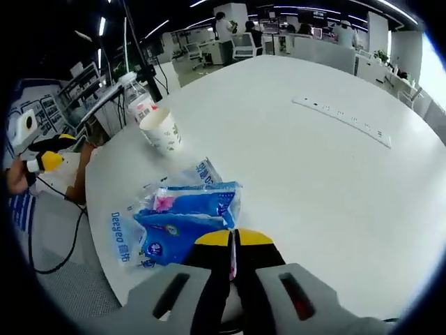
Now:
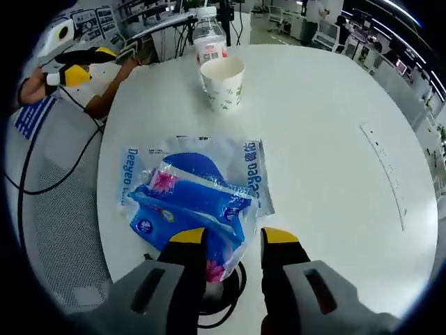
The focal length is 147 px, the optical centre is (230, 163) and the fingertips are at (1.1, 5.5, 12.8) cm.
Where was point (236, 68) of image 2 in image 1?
[165, 113]
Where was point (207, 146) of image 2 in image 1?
[170, 183]
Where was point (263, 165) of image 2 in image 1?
[216, 173]
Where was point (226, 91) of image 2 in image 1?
[164, 134]
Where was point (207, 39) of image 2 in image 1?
[136, 101]
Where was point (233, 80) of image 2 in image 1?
[166, 123]
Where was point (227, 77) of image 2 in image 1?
[160, 122]
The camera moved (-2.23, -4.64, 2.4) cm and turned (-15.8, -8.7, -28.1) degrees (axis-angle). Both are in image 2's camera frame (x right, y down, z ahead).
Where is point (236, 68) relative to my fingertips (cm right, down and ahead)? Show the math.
Same point in image 1: (165, 113)
Lens distortion: too large to triangulate
Depth ≈ 18.8 cm
Right of the camera ≈ 0.9 cm
Down from the camera ≈ -14.1 cm
Offset = (right, down, depth) − fingertips = (0.9, -14.1, 18.8) − (1.1, 5.5, 12.8) = (-0.2, -19.6, 6.0) cm
Would the fingertips close on that exact spot? no
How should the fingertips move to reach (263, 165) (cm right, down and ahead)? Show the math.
Same point in image 1: (216, 173)
Lens distortion: small
Corrected for the turn = (216, 173) rotated by (15.8, 8.7, 28.1) degrees = (244, 131)
Disparity in y = 131 − 165 = -34 px
Pixels from centre = 131 − 163 = -32 px
Depth = (focal length × move down − pixels from centre × move ahead) ÷ disparity = (147 × (-4.64) − (-32) × 2.4) ÷ (-34) = (-682.08 − (-76.8)) ÷ (-34) = -605.28 ÷ (-34) = 17.8 cm
Right of the camera = (x − centre x) × depth ÷ focal length = (263 − 230) × 17.8 ÷ 147 = 4.0 cm
Down from the camera = (y − centre y) × depth ÷ focal length = (165 − 163) × 17.8 ÷ 147 = 0.2 cm
Offset = (right, down, depth) − fingertips = (4.0, 0.2, 17.8) − (1.1, 5.5, 12.8) = (2.9, -5.3, 5.0) cm
Would the fingertips close on that exact spot? no
